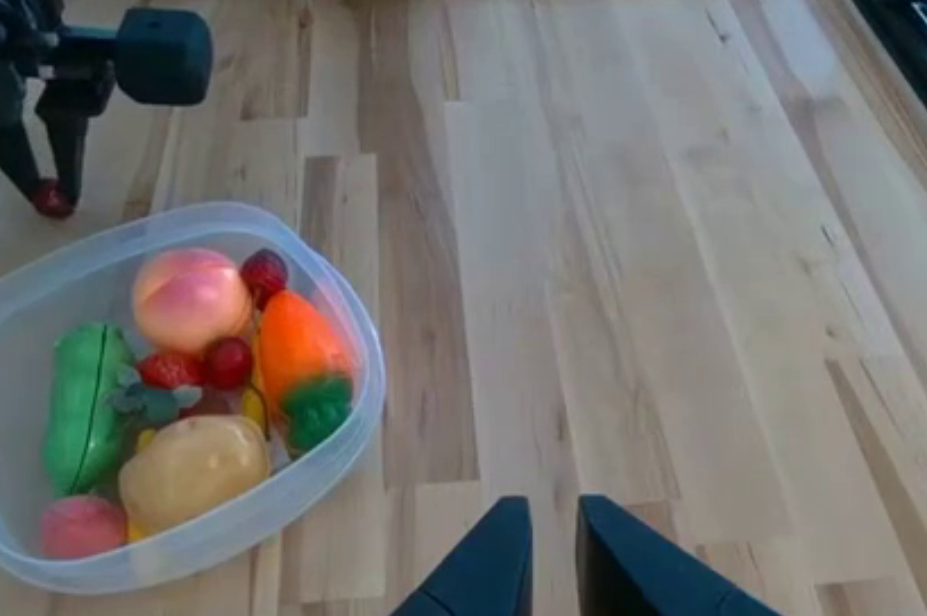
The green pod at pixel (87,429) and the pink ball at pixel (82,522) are 4.3 cm apart.
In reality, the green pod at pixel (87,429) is 3.1 cm wide.
